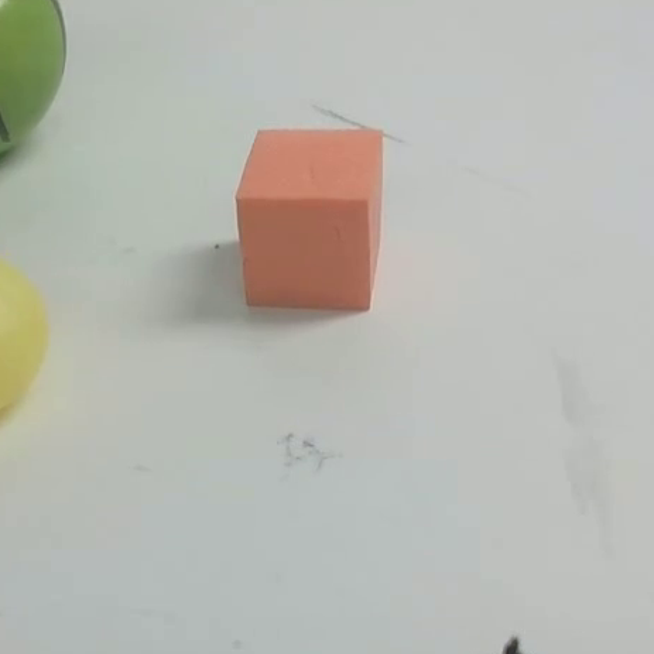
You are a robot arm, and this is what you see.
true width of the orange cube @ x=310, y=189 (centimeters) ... 3.5
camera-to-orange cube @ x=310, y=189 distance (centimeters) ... 31.7
